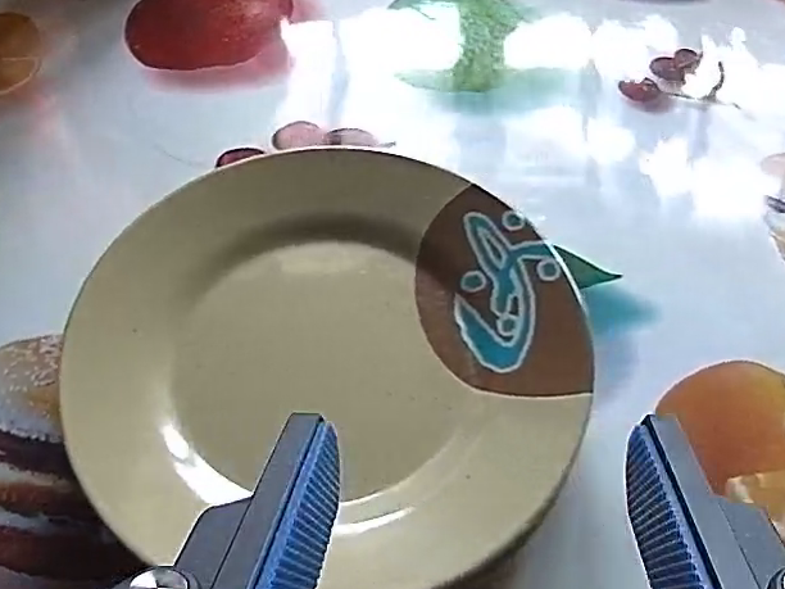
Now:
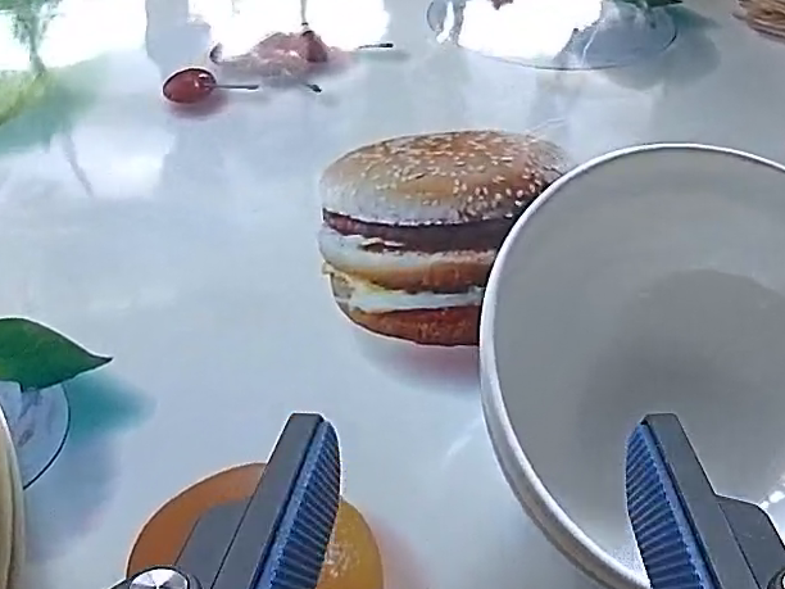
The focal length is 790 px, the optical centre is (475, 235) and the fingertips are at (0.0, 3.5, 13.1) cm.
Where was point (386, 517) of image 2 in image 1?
out of view
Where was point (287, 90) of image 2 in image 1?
[716, 104]
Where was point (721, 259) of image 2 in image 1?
out of view
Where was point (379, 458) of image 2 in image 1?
out of view
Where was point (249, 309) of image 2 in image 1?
[718, 256]
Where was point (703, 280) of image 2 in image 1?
out of view
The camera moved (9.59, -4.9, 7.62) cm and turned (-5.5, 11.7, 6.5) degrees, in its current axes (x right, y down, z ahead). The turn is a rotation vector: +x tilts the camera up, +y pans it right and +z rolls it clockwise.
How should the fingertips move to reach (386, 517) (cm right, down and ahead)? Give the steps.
In image 1: out of view, so can't triangulate
Depth by eye ≈ 19.1 cm
Right of the camera ≈ -2.3 cm
Down from the camera ≈ 7.2 cm
Offset = (right, down, depth) - fingertips = (-2.3, 7.2, 19.1) - (0.0, 3.5, 13.1) = (-2.3, 3.7, 6.0) cm
Is that point where the fingertips would close? no
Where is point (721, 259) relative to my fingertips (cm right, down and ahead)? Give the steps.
In image 1: out of view, so can't triangulate
Depth by eye ≈ 18.4 cm
Right of the camera ≈ 5.9 cm
Down from the camera ≈ 0.6 cm
Offset = (right, down, depth) - fingertips = (5.9, 0.6, 18.4) - (0.0, 3.5, 13.1) = (5.9, -2.9, 5.3) cm
Is that point where the fingertips would close? no
